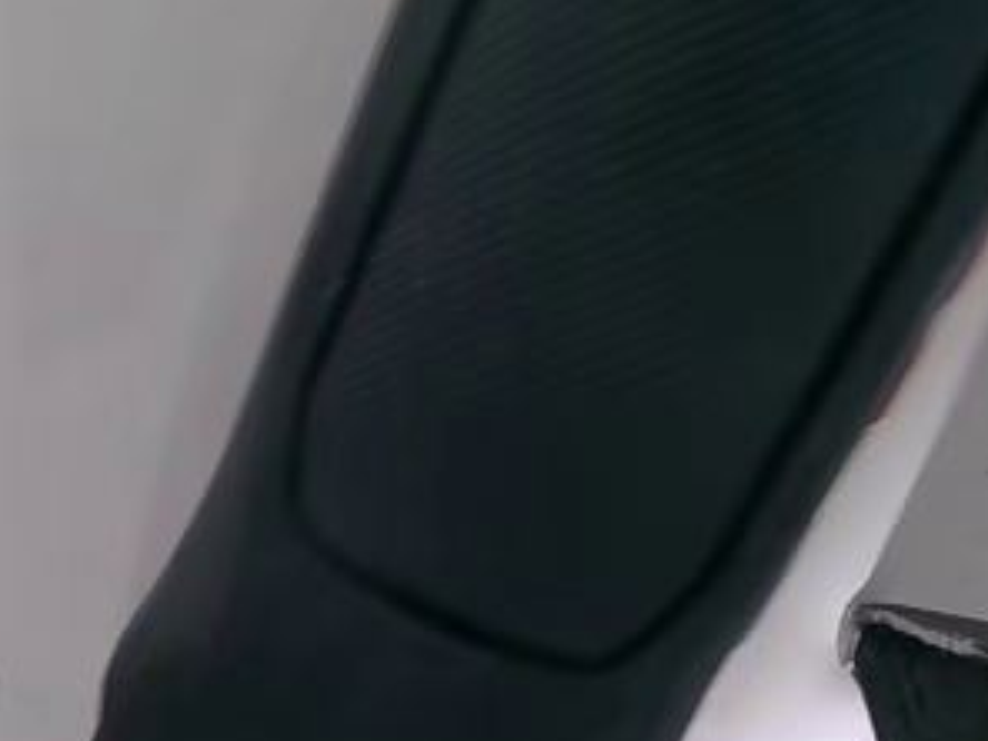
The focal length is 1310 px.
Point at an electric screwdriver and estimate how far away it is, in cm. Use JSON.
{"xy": [735, 45], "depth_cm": 6.5}
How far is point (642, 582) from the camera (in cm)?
7.4
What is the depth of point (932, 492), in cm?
10.0
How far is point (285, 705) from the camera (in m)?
0.081
